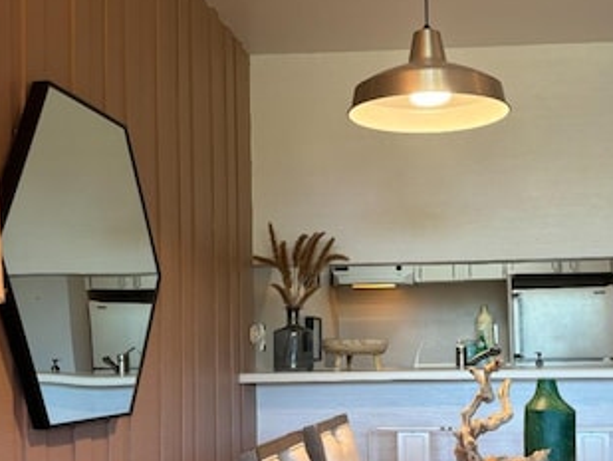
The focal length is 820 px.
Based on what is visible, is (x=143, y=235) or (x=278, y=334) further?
(x=278, y=334)

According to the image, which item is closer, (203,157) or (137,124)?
(137,124)

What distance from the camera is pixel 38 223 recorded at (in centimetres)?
189

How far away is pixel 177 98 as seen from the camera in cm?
289

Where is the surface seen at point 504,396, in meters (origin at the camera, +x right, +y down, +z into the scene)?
(0.47, 0.40, 1.89)

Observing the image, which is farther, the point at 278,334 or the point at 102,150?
the point at 278,334

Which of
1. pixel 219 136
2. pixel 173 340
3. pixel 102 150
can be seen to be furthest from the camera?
pixel 219 136

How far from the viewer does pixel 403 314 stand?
420 centimetres

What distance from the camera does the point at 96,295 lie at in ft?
6.95

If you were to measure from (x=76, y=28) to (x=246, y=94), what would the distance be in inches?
65.3

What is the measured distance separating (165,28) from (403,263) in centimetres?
146

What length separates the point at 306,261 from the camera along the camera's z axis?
12.0 feet

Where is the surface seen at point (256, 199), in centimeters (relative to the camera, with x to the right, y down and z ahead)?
(-22, -13, 383)

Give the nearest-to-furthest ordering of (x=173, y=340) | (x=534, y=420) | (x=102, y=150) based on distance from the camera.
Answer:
(x=534, y=420) → (x=102, y=150) → (x=173, y=340)

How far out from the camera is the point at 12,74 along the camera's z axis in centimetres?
188

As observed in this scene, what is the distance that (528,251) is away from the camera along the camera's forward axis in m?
3.55

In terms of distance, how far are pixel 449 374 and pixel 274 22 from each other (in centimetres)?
160

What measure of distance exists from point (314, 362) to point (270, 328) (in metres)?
0.31

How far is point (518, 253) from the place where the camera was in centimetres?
356

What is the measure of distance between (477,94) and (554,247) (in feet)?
5.79

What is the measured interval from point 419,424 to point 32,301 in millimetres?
2062

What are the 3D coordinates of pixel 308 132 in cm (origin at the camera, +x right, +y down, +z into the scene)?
(2, -44, 382)

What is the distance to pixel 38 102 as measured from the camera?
192 cm
